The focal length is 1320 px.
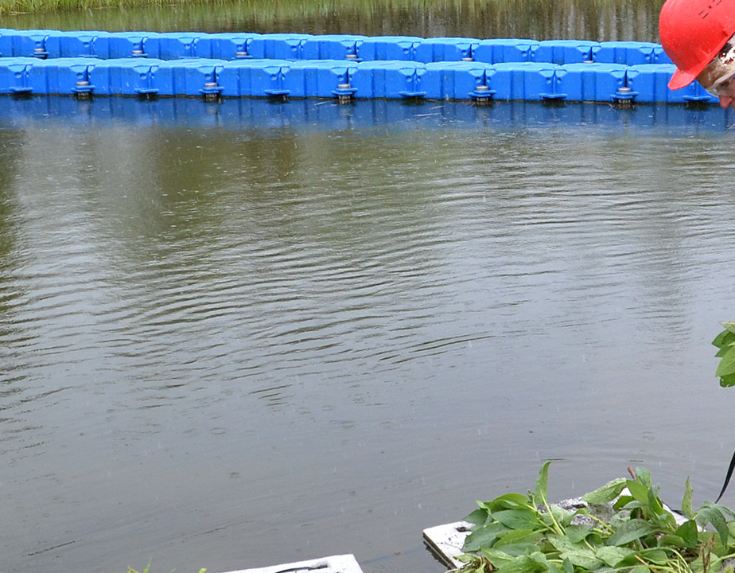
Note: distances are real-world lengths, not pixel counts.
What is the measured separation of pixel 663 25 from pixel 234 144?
26.0 ft

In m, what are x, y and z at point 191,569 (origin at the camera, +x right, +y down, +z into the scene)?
(-0.57, 0.91, 4.26)

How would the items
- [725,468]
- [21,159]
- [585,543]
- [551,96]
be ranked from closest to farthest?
1. [585,543]
2. [725,468]
3. [21,159]
4. [551,96]

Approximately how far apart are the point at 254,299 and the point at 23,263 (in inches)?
62.6

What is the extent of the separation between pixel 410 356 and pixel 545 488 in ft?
6.36

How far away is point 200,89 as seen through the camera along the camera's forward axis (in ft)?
43.4

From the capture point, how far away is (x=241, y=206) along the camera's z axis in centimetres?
883

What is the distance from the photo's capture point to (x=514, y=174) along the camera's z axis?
31.7ft

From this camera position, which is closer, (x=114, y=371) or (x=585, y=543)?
(x=585, y=543)

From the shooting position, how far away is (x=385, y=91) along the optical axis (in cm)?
1287

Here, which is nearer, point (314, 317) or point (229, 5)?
point (314, 317)

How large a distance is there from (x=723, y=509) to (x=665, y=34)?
1.52 metres

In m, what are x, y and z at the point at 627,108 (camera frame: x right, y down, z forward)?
(2.43, -1.67, 12.25)

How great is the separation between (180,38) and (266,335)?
9.72 m

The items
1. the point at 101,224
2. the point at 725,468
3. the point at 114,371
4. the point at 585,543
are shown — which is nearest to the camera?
the point at 585,543

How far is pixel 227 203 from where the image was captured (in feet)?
29.3

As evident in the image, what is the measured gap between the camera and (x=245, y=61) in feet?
43.7

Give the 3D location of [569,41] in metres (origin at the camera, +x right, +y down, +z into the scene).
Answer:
(2.24, -2.72, 14.55)

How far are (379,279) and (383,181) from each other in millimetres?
2428

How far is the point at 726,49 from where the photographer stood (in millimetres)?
3274

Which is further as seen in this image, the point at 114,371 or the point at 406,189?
the point at 406,189

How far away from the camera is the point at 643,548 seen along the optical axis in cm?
388

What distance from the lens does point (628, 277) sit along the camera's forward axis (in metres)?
7.08
